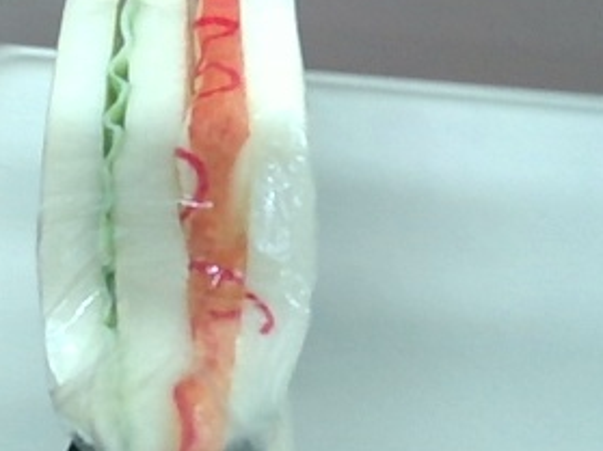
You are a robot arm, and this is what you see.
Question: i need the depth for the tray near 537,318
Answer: Roughly 396 millimetres.

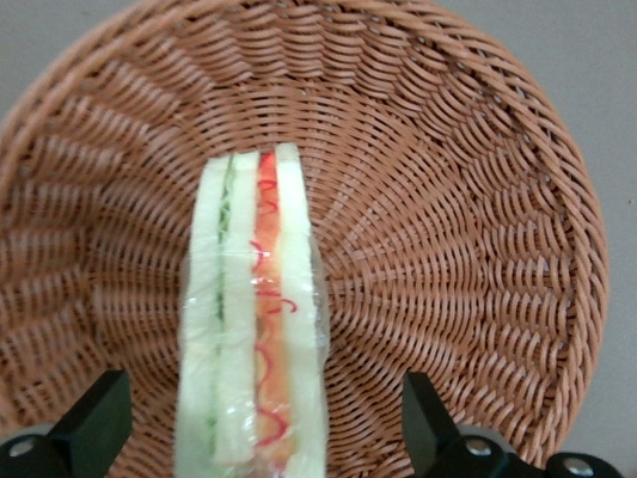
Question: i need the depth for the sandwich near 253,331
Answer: Roughly 161 millimetres.

